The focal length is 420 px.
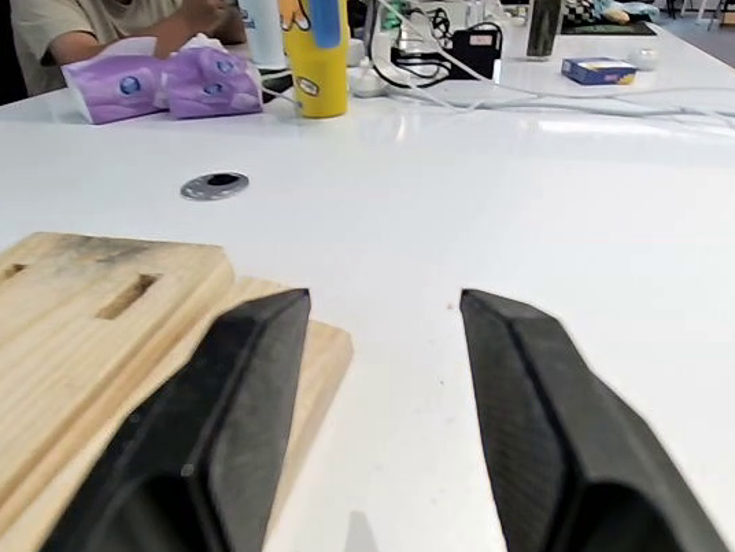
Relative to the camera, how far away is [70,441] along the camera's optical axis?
0.152 metres

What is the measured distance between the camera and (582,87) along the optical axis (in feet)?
2.053

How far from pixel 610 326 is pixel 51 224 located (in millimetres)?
398

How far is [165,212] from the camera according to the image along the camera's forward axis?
344 mm

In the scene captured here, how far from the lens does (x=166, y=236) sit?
0.310m

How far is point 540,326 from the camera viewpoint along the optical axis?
73mm

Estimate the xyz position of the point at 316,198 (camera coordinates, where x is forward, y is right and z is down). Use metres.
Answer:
(0.353, -0.043, -0.065)

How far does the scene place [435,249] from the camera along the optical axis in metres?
0.278

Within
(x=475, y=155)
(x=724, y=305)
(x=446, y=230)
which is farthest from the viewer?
(x=475, y=155)

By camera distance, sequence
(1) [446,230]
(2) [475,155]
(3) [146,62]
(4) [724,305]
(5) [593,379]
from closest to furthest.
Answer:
(5) [593,379], (4) [724,305], (1) [446,230], (2) [475,155], (3) [146,62]

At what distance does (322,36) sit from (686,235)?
41.0 centimetres

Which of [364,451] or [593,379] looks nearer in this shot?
[593,379]

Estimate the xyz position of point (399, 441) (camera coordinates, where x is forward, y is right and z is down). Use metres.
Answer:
(0.162, 0.013, 0.065)

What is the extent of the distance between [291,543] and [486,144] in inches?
16.02

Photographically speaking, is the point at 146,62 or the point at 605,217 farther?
the point at 146,62

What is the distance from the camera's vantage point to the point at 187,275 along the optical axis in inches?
8.77

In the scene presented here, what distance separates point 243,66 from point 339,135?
7.95 inches

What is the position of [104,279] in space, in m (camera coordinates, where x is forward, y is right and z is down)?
(0.224, -0.139, 0.002)

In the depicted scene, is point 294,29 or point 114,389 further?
point 294,29

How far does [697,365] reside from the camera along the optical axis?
18.5 cm

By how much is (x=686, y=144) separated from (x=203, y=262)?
18.00 inches

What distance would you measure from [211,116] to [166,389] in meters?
0.606

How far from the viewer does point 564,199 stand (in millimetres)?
327
